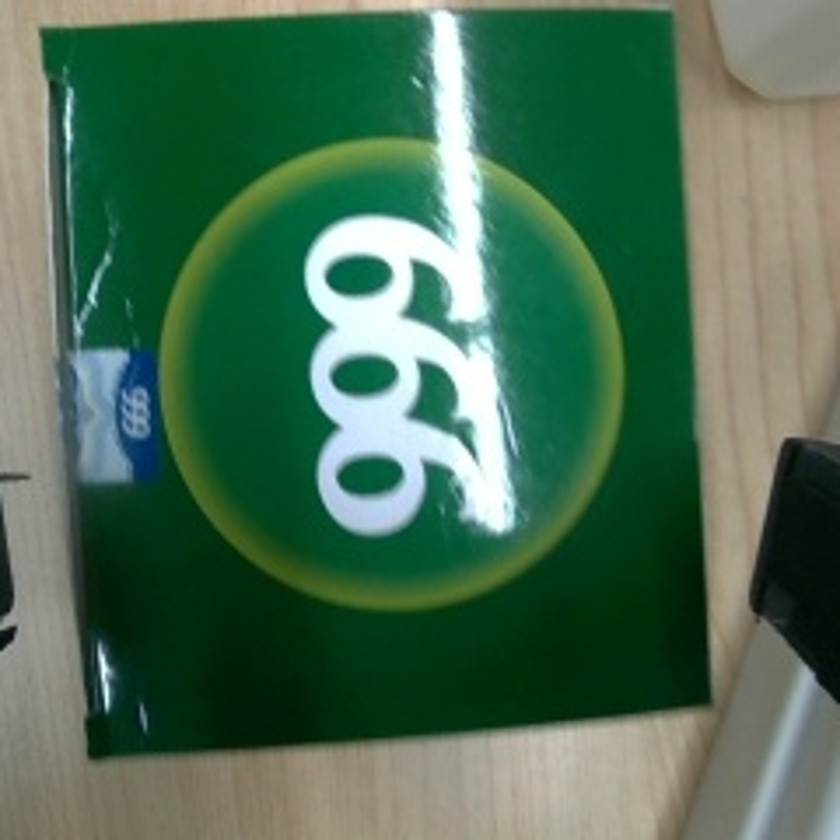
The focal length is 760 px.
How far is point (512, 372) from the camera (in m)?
0.088
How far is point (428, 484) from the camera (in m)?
0.087
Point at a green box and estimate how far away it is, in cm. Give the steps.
Position in the image: (372, 306)
Edges: (65, 393), (690, 358)
Span in the image = √((690 − 65)² + (393 − 358)²) = 626 px
Real span ≈ 7.3 cm
Distance from the camera = focal length × real span / span in the image = 760 × 7.3 / 626 = 8.9 cm
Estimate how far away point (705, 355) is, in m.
0.167
